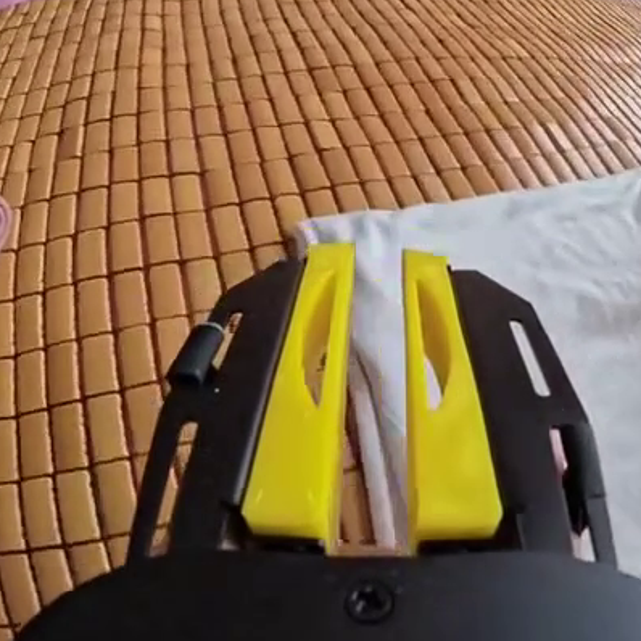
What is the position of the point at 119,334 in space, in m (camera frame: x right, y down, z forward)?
(-0.134, 0.012, 0.294)

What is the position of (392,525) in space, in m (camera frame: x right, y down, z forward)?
(0.038, 0.119, 0.250)

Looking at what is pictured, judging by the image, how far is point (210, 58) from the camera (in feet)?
1.446

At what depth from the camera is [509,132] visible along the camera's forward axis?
424 millimetres

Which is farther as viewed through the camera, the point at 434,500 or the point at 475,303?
the point at 475,303

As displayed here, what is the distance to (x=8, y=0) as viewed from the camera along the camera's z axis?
0.497m

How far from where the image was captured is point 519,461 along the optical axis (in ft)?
0.228

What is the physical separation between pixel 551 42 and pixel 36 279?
0.710 metres

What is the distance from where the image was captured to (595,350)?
1.012 feet

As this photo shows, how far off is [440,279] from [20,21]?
0.695 m

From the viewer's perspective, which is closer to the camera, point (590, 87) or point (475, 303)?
point (475, 303)

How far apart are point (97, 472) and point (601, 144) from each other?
0.570 meters

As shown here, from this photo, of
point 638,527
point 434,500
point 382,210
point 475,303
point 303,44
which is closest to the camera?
point 434,500

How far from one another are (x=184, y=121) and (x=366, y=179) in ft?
0.589

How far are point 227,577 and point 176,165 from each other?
0.363m

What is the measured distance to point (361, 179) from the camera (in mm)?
375

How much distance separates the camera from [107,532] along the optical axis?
0.240m

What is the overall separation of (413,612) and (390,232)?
0.318m

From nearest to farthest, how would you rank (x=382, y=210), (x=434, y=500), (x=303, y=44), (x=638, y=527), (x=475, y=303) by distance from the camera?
(x=434, y=500) → (x=475, y=303) → (x=638, y=527) → (x=382, y=210) → (x=303, y=44)

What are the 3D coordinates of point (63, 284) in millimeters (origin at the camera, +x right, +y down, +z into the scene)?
(-187, -20, 306)

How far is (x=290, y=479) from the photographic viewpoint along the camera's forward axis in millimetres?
72

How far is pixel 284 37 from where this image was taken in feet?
1.536

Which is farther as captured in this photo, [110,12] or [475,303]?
[110,12]
